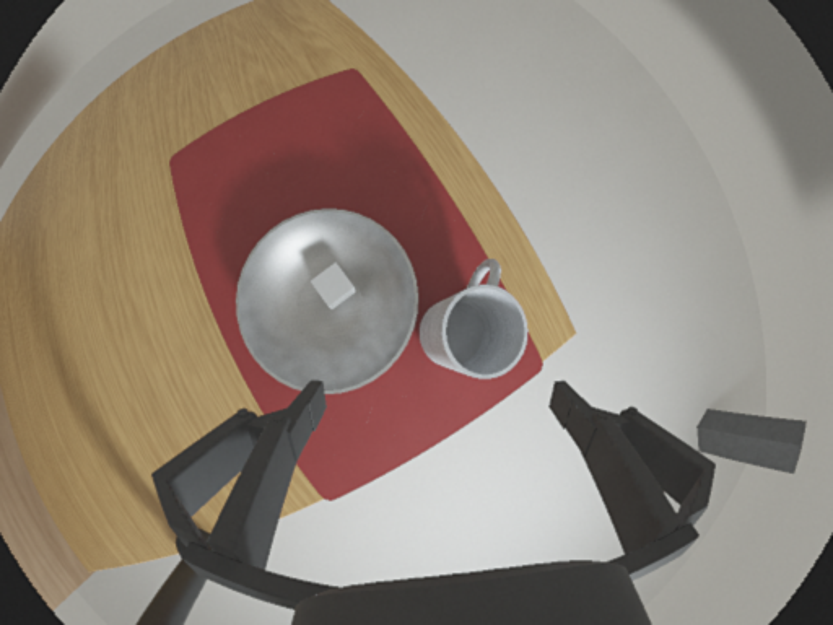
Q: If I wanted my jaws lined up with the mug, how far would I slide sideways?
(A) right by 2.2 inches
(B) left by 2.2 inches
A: (A)
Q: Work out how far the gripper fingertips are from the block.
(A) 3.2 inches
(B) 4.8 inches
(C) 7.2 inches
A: (C)
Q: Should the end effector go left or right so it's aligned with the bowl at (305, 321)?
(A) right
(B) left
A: (B)
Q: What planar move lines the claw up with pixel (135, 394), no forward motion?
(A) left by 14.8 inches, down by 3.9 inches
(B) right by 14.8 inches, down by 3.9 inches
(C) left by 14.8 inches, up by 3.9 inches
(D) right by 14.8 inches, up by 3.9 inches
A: (A)
